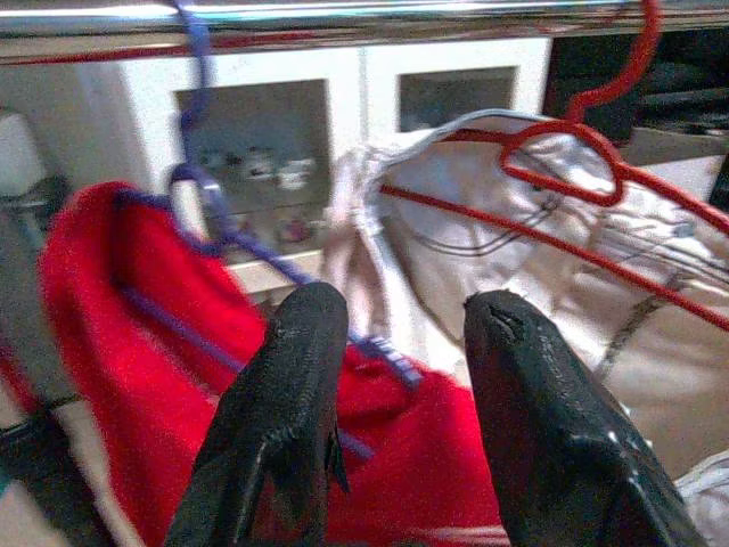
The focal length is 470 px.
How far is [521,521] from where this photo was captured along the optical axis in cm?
7.0

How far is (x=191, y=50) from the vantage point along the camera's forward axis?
165 mm

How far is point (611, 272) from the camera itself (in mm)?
295

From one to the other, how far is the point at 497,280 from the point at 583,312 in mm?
60

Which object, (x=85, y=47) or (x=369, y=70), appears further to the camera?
(x=369, y=70)

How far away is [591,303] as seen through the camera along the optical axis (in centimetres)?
30.9

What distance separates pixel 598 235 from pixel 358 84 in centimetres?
60.2

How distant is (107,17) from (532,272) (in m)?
0.268

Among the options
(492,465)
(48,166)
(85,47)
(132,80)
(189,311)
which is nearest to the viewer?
(492,465)

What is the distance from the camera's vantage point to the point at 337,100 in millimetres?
793

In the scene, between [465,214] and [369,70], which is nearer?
[465,214]

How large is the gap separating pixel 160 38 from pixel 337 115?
26.58 inches

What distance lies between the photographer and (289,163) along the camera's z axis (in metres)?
0.871

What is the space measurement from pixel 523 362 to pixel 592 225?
0.839 ft

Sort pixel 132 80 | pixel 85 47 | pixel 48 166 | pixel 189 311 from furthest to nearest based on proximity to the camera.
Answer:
pixel 48 166, pixel 132 80, pixel 189 311, pixel 85 47

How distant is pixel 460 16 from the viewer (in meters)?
0.189

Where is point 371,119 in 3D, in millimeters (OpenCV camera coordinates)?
(-1, -273, 823)

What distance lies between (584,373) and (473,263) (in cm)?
25.1

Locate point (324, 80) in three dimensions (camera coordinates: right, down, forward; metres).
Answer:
(-0.081, -0.322, 0.774)

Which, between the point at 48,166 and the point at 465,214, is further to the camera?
the point at 48,166

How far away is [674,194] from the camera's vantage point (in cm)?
24.9

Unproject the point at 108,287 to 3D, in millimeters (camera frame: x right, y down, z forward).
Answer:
(-139, 7, 244)

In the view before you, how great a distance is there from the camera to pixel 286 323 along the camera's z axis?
7.8 cm
